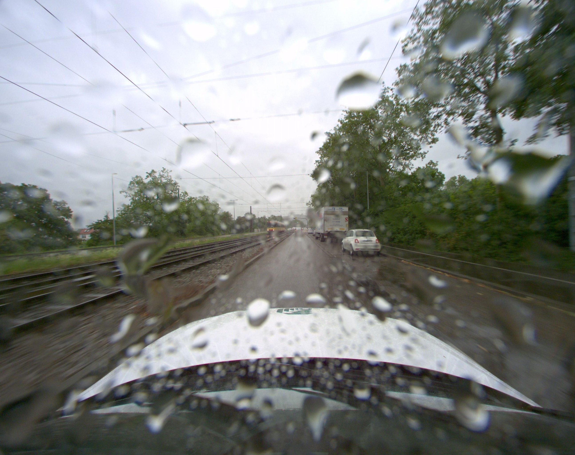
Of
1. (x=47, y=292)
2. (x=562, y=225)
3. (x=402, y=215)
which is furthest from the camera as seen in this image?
(x=402, y=215)

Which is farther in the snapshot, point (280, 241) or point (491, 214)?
point (280, 241)

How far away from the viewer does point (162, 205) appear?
146 feet

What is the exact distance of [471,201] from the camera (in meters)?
11.2

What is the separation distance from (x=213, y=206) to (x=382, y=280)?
200 feet

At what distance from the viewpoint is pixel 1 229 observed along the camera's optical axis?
19122mm

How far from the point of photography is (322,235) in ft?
80.4

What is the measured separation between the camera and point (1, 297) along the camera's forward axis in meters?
4.40

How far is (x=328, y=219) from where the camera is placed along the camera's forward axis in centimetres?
2232

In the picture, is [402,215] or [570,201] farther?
[402,215]

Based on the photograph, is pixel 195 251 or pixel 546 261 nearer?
pixel 546 261

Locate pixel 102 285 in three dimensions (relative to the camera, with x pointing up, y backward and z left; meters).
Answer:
(-1.57, -5.78, 5.09)

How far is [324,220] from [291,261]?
13.0 metres

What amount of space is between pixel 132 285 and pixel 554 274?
468 inches

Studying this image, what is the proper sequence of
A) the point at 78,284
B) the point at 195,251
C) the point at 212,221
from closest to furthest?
the point at 78,284, the point at 195,251, the point at 212,221

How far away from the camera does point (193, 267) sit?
8015 mm

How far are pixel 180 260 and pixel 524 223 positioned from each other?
1466 cm

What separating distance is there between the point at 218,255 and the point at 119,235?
93.4 ft

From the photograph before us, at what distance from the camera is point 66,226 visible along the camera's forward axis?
111ft

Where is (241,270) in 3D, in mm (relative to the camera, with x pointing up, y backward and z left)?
(-1561, -7611, 1776)

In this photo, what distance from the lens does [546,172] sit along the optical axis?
35.5ft

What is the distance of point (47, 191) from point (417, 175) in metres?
52.8

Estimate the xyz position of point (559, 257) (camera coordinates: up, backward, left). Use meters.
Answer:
(-1.02, -7.03, -8.74)
